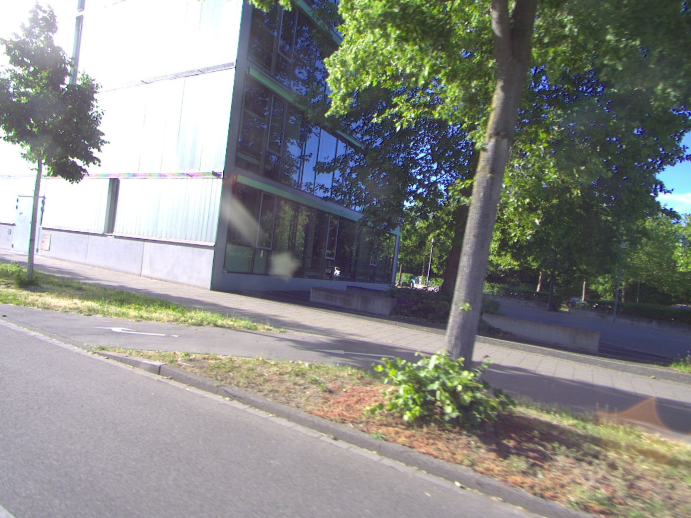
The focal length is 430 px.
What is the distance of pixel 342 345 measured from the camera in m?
7.92

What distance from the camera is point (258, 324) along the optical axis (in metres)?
9.12

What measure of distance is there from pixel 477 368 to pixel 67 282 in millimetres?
11261

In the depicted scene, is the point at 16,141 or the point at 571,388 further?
the point at 16,141

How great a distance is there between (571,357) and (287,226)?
11850 millimetres

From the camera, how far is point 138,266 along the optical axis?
1615cm

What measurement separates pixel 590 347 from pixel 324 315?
23.4 ft

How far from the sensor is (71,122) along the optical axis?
380 inches

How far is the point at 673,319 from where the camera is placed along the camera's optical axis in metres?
25.7

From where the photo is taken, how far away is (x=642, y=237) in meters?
14.6

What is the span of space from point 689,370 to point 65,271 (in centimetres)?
1854

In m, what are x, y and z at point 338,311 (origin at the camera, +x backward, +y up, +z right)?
(-12.84, -1.53, -0.23)

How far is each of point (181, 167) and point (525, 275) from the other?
67685 mm

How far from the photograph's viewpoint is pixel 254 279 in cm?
1609

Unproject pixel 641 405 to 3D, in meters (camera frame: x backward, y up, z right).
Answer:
(-6.34, -2.08, 4.35)

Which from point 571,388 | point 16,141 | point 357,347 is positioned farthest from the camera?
point 16,141

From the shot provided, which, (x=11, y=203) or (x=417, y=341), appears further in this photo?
(x=11, y=203)

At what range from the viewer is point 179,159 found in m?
15.6

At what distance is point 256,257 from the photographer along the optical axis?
16396 millimetres

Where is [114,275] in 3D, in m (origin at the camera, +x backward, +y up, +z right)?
(-15.34, -0.59, -8.46)

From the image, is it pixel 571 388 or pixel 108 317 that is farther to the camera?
pixel 108 317

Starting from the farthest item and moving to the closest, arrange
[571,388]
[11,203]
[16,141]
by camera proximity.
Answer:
[11,203], [16,141], [571,388]

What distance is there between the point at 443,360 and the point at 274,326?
12.0 feet
